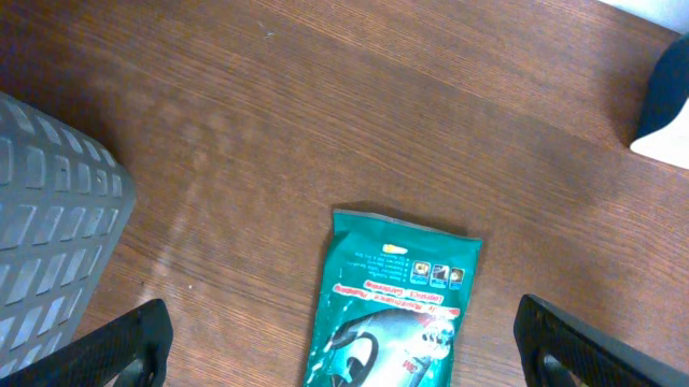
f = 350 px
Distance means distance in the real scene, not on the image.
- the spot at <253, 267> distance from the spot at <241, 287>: 0.9 in
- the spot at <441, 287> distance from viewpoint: 12.3 in
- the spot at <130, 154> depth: 13.1 in
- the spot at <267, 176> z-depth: 13.3 in
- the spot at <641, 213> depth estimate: 13.9 in
